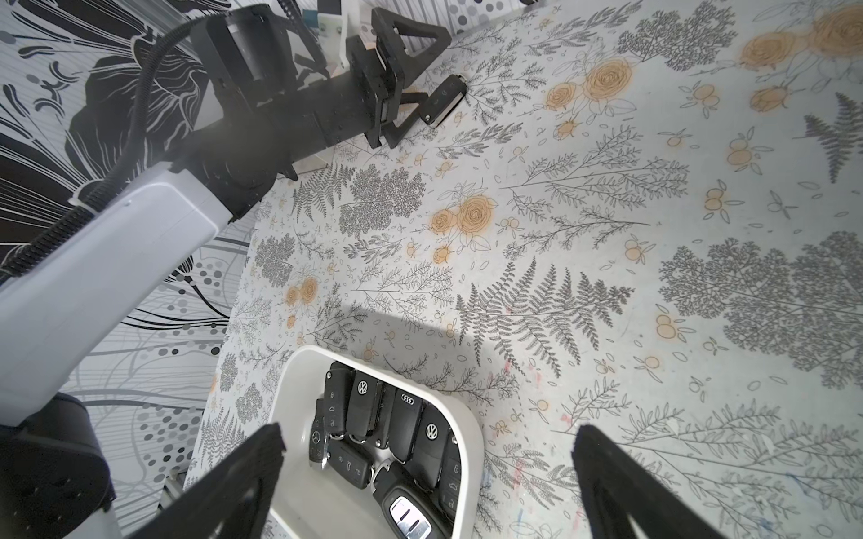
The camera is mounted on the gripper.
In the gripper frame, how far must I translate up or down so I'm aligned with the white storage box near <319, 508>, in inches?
You'd move 11.3 inches down.
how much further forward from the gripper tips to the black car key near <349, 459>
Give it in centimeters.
15.0 centimeters in the pointing direction.
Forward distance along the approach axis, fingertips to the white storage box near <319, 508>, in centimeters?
Roughly 12.9 centimeters.
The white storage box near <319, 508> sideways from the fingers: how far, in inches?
Roughly 4.8 inches left.
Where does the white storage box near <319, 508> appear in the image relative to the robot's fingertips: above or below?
In the image, the white storage box near <319, 508> is below the robot's fingertips.
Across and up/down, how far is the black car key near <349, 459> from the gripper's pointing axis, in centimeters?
Move 8.8 centimeters left and 23.9 centimeters down.
